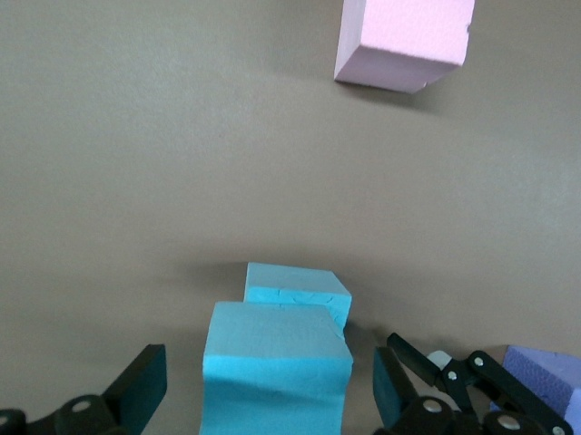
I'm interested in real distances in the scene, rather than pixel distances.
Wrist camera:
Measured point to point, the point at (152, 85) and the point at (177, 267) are 125 mm apart.
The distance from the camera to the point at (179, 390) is 260 mm.
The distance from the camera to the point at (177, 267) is 249 mm.
